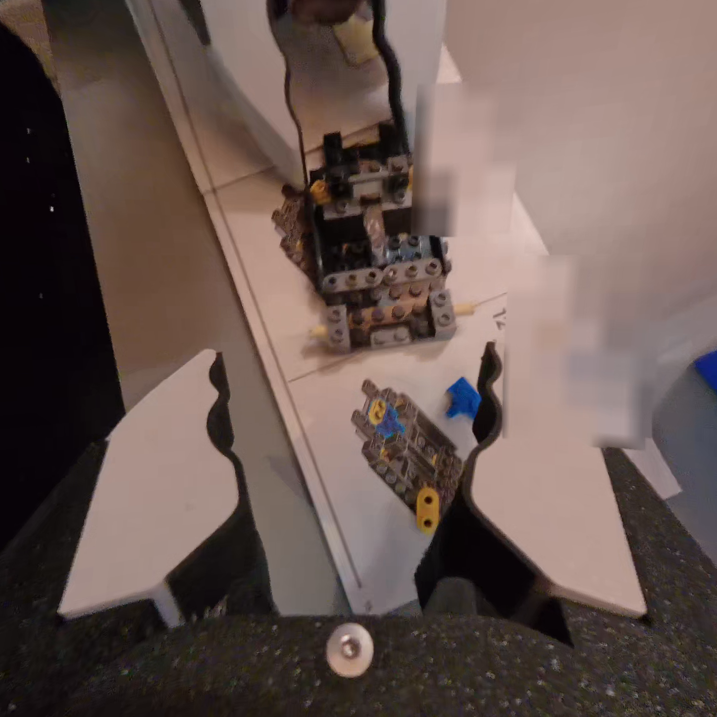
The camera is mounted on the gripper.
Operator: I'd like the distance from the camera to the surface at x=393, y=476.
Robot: 6 inches
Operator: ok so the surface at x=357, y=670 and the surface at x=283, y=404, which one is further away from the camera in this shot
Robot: the surface at x=283, y=404
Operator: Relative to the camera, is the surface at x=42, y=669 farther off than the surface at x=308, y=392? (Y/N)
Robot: N
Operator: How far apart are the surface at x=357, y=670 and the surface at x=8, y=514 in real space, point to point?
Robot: 7 inches
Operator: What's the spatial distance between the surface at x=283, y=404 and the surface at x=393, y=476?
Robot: 2 inches
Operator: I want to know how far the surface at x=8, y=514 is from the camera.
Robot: 6 inches
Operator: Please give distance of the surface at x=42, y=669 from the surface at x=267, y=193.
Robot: 7 inches
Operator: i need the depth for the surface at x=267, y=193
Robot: 7 inches
